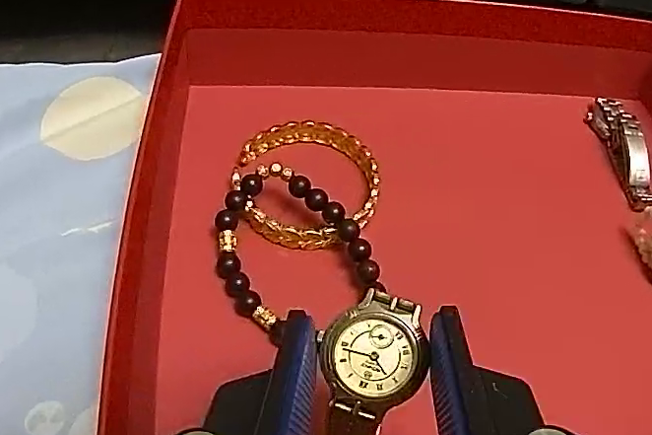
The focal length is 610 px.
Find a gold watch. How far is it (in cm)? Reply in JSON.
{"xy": [371, 351], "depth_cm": 11.5}
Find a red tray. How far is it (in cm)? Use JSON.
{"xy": [502, 217], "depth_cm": 23.5}
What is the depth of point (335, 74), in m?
0.272
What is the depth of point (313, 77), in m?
0.271
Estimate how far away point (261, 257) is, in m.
0.206
